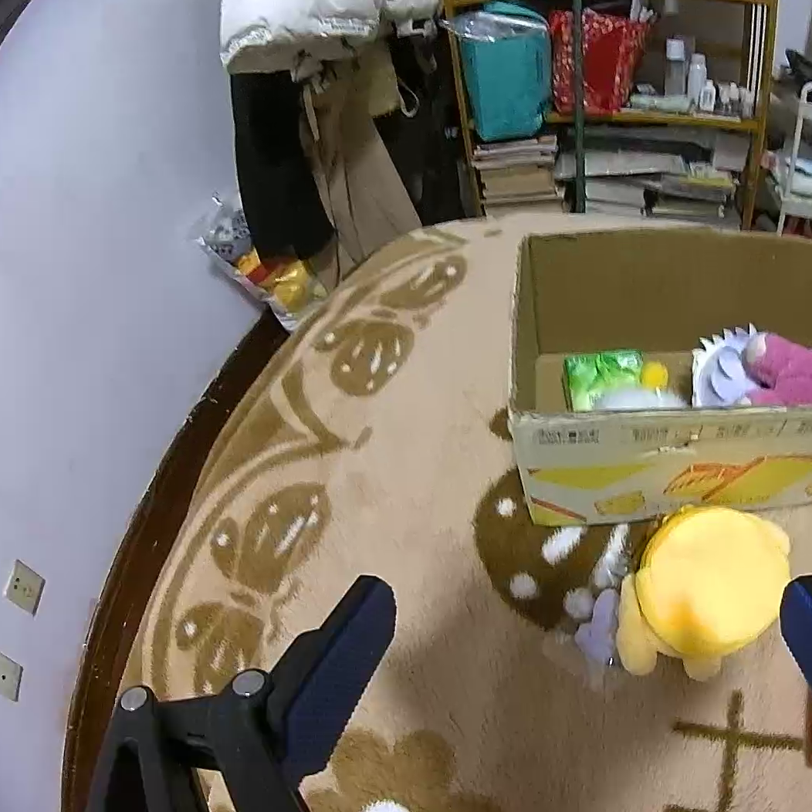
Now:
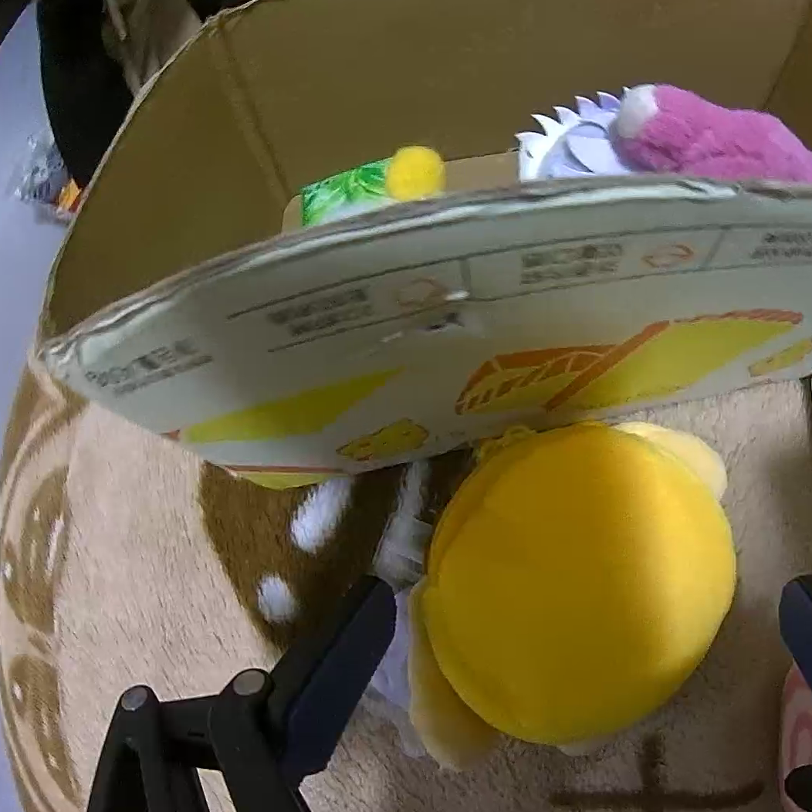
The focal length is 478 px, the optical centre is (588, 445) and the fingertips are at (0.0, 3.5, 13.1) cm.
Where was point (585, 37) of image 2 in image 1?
[728, 288]
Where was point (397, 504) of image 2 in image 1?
[608, 546]
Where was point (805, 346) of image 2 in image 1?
out of view
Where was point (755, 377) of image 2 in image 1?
[810, 496]
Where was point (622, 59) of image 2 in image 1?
[747, 300]
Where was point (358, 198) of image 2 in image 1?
[605, 375]
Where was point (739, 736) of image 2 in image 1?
[788, 702]
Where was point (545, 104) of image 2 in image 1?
[706, 330]
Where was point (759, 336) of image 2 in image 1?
[808, 469]
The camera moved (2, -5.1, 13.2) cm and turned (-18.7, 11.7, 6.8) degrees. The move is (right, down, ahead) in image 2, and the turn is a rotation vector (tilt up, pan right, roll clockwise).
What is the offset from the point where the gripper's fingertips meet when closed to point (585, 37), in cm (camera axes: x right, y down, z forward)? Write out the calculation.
Match in image 1: (728, 288)
Lens distortion: too large to triangulate
Estimated depth ≈ 13.7 cm
Right of the camera ≈ -0.1 cm
Down from the camera ≈ -16.1 cm
Offset = (right, down, depth) - fingertips = (-0.1, -16.1, 13.7) - (0.0, 3.5, 13.1) = (-0.1, -19.6, 0.6) cm
Between the fingers? no
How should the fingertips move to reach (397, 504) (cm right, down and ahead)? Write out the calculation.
Match in image 1: (608, 546)
Lens distortion: too large to triangulate
Estimated depth ≈ 15.0 cm
Right of the camera ≈ -6.4 cm
Down from the camera ≈ 2.0 cm
Offset = (right, down, depth) - fingertips = (-6.4, 2.0, 15.0) - (0.0, 3.5, 13.1) = (-6.4, -1.5, 1.9) cm
Between the fingers? no
